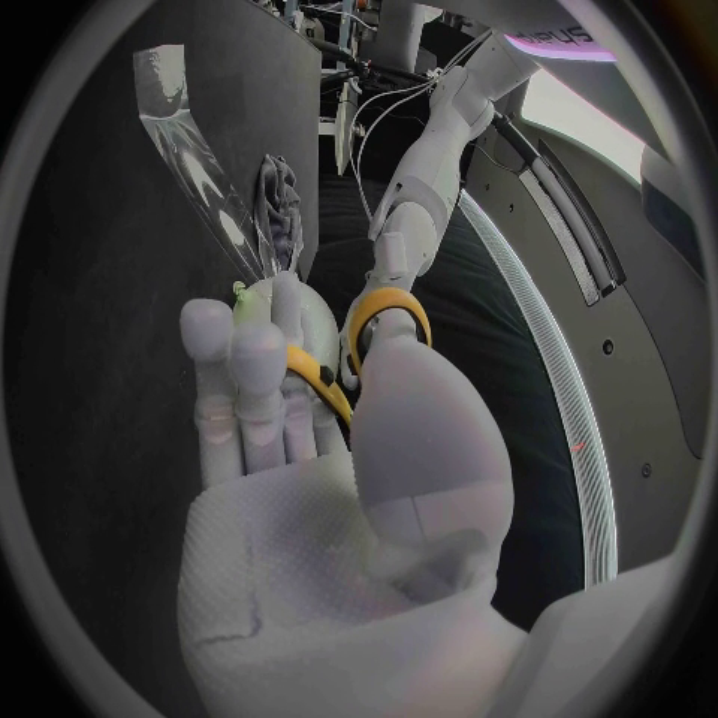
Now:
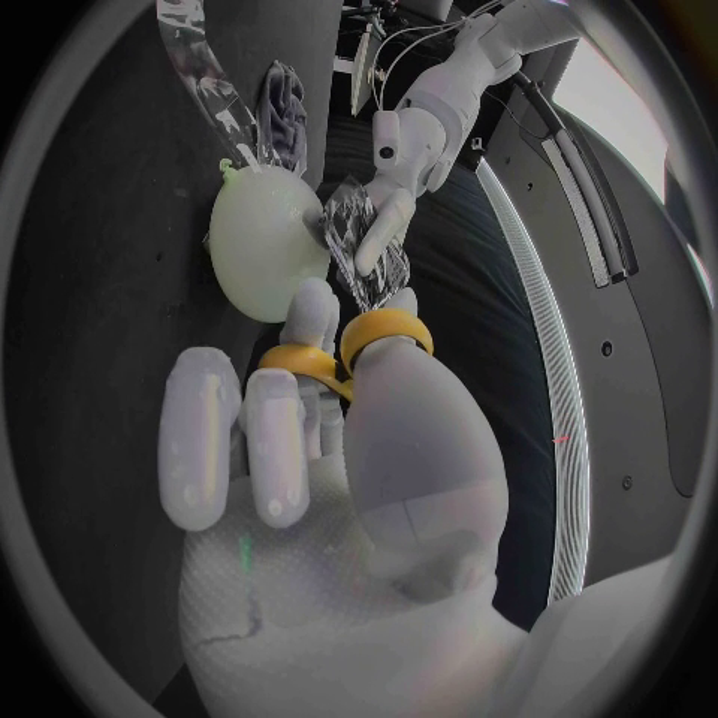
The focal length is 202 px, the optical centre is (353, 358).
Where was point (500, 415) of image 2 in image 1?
[514, 442]
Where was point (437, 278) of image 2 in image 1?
[436, 322]
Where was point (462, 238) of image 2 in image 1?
[455, 275]
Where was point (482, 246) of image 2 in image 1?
[475, 277]
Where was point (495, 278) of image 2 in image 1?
[492, 307]
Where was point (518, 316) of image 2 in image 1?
[518, 338]
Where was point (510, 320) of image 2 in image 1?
[512, 345]
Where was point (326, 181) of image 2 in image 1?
[322, 243]
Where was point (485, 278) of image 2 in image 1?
[482, 310]
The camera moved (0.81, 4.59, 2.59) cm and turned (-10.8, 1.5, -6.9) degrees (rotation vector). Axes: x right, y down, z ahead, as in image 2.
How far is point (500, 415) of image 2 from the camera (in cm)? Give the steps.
Same point in image 1: (514, 442)
Lens distortion: too large to triangulate
Depth by eye ≈ 88.7 cm
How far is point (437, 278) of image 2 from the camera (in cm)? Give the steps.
Same point in image 1: (436, 322)
Lens distortion: too large to triangulate
Depth by eye ≈ 107.0 cm
